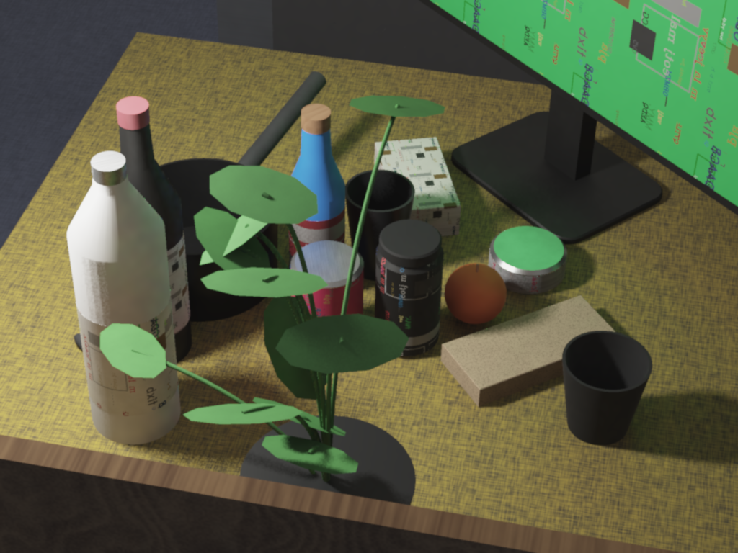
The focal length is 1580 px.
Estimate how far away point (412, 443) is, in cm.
155.3
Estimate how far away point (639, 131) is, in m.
1.72
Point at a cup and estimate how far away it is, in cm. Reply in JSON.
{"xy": [380, 212], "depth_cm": 166.3}
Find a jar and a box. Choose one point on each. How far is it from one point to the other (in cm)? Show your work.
Jar: pixel (410, 281), depth ≈ 157.4 cm
Box: pixel (519, 350), depth ≈ 162.1 cm
Difference across the image ≈ 13.3 cm
Depth difference = 162.1 - 157.4 = 4.7 cm
Straight-line distance = sqrt(difference across the image^2 + depth difference^2) = sqrt(13.3^2 + 4.7^2) = 14.1 cm
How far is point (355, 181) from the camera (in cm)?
171.2
